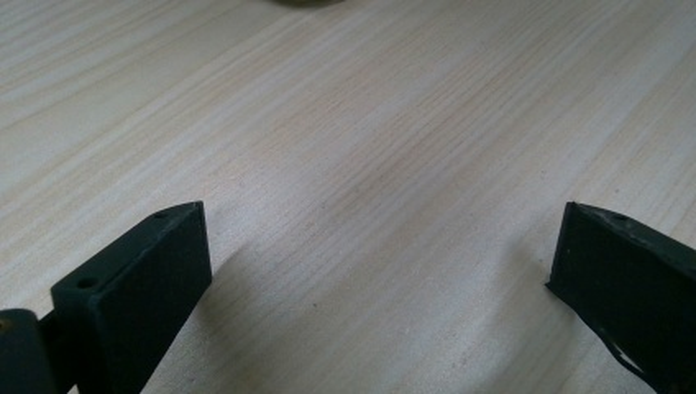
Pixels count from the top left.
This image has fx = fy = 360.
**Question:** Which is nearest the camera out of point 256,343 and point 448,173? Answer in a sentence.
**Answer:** Point 256,343 is the nearer one.

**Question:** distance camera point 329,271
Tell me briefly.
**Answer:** Maybe 10cm.

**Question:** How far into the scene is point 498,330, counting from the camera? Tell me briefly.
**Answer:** 9cm or so.

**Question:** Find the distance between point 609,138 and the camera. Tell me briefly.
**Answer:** Somewhere near 12cm.

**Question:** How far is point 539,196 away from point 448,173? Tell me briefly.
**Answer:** Roughly 3cm in a straight line.

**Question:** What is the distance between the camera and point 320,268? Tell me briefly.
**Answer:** Roughly 10cm from the viewpoint.

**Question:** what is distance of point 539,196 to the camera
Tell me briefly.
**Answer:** Around 11cm.

